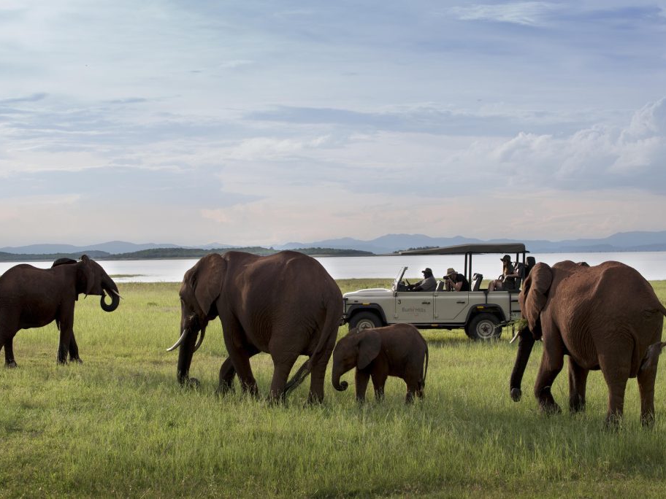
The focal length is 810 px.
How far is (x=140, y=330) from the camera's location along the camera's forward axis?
22269 mm

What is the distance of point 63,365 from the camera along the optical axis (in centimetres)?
1579

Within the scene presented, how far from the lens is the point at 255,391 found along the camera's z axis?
11.6 metres

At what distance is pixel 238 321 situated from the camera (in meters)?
11.5

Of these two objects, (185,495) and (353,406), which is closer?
(185,495)

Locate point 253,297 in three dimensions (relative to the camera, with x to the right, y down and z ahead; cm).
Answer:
(-107, 65, 1093)

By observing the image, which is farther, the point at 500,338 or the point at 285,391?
the point at 500,338

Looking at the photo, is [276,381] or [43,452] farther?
[276,381]

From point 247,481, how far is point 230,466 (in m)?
0.45

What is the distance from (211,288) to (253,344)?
101cm

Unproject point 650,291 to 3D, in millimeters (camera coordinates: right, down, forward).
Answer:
(3600, 477, 9151)

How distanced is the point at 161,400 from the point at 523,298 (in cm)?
531

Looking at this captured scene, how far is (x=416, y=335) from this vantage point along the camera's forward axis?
1160 cm

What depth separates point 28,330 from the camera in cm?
2264

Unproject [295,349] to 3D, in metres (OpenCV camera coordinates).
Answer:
(-0.50, 1.32, 10.71)

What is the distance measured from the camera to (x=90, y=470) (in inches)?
318

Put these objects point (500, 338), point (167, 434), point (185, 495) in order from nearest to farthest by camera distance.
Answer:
point (185, 495)
point (167, 434)
point (500, 338)

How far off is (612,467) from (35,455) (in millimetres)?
6084

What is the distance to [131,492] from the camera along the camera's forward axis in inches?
300

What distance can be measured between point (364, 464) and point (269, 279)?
3.51m

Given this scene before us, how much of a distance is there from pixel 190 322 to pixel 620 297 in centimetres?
642

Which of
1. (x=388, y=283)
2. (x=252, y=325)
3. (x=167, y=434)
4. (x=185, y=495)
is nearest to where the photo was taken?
(x=185, y=495)

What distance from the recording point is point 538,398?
10646 mm
